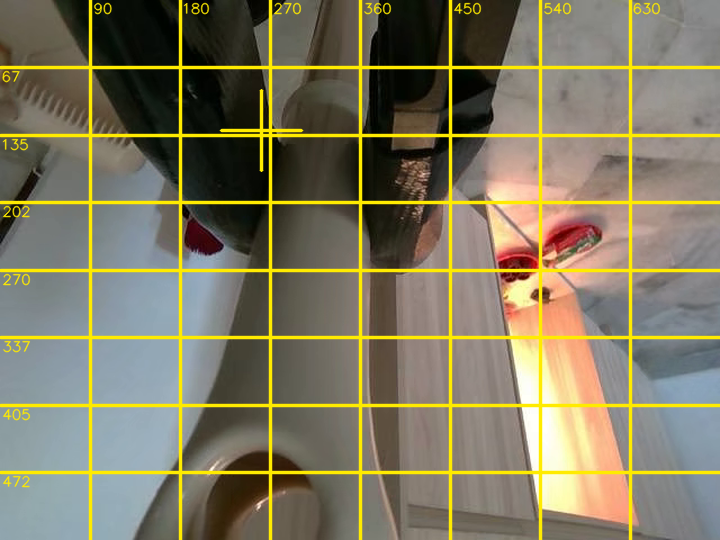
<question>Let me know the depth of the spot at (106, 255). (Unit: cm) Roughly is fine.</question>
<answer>about 88 cm</answer>
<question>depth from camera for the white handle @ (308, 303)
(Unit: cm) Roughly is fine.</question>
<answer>about 7 cm</answer>
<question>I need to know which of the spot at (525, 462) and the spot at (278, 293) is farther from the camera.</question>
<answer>the spot at (525, 462)</answer>
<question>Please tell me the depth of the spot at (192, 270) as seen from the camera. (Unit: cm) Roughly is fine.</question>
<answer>about 101 cm</answer>
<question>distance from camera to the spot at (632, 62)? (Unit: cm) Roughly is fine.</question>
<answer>about 92 cm</answer>
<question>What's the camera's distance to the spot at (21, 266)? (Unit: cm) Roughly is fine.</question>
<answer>about 79 cm</answer>
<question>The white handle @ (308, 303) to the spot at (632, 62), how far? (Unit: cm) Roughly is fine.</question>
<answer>about 111 cm</answer>
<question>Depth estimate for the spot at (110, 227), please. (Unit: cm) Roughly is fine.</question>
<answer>about 91 cm</answer>
